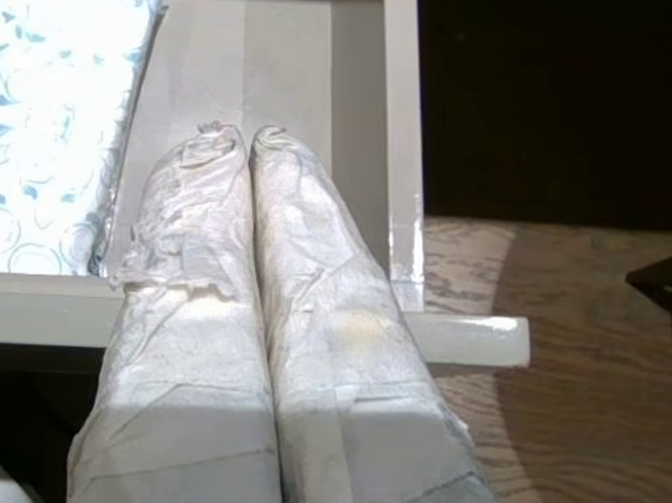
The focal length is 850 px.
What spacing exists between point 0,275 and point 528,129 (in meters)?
0.76

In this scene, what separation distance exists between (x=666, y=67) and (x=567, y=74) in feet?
0.37

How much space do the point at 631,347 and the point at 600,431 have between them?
94 millimetres

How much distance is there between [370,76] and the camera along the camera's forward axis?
433mm

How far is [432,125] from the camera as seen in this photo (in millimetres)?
978

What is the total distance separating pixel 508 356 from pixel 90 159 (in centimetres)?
26.5

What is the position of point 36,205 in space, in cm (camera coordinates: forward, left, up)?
(46.3, 17.0, 2.6)

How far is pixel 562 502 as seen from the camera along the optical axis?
919 millimetres

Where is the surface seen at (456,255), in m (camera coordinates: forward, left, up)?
(0.944, -0.123, -0.004)

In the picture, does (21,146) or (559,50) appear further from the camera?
(559,50)

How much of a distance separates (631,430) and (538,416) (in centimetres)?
9.6

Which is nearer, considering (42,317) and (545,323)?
(42,317)

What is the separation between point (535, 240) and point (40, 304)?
738 mm

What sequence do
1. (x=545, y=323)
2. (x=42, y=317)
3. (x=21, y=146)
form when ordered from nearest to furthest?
(x=42, y=317)
(x=21, y=146)
(x=545, y=323)

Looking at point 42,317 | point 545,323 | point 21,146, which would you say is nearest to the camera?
point 42,317

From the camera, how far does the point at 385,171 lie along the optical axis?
1.272ft

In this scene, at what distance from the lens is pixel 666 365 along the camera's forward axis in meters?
0.96

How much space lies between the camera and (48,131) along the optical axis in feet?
1.55

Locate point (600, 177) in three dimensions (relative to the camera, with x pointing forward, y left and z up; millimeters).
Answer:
(991, -280, 81)

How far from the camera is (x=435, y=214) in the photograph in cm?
94.9

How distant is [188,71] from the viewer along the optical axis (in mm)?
535

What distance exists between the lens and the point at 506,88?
99.5 cm
